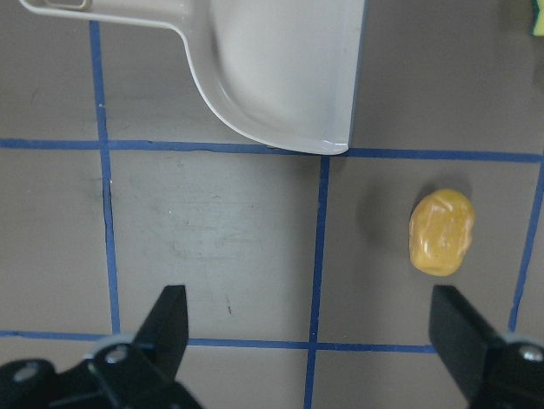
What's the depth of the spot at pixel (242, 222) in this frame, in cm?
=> 44.4
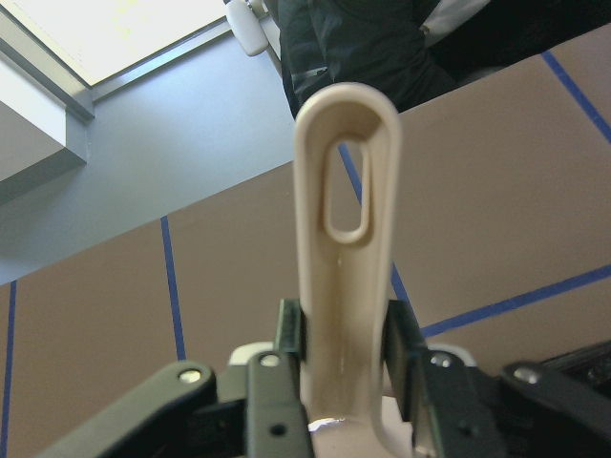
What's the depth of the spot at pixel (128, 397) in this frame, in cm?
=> 9.2
